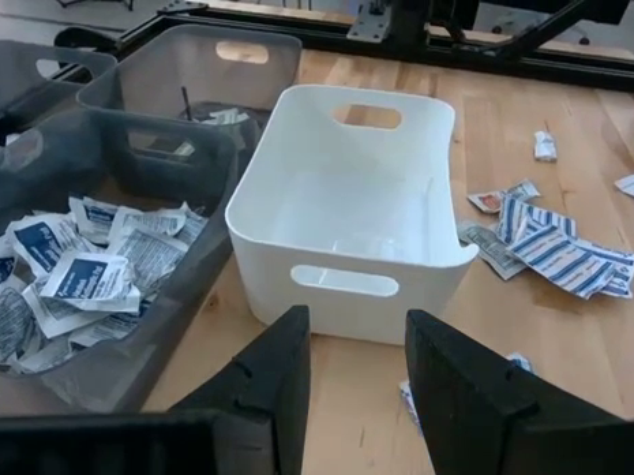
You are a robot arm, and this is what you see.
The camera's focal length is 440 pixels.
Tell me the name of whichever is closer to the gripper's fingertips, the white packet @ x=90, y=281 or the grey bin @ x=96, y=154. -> white packet
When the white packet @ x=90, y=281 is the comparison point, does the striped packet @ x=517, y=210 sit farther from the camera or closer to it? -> farther
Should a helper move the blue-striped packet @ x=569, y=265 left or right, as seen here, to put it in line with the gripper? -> left
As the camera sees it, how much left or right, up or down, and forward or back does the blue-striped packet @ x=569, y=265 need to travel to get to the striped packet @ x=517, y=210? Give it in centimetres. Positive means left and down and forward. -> [2.0, -4.4, 4.3]
